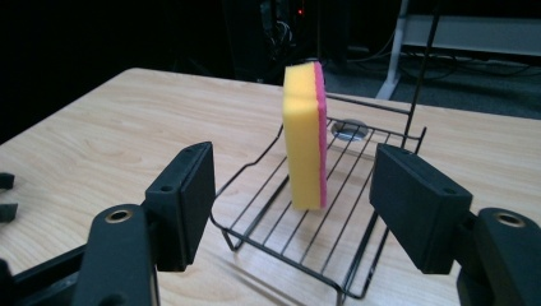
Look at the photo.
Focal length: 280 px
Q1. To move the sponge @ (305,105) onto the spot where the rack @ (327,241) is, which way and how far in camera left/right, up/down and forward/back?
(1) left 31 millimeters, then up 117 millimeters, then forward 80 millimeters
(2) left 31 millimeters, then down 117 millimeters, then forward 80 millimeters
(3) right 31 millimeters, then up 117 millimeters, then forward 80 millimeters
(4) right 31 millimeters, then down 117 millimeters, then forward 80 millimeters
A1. (4)

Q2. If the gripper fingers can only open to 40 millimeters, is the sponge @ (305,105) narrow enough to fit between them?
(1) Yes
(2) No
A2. (1)

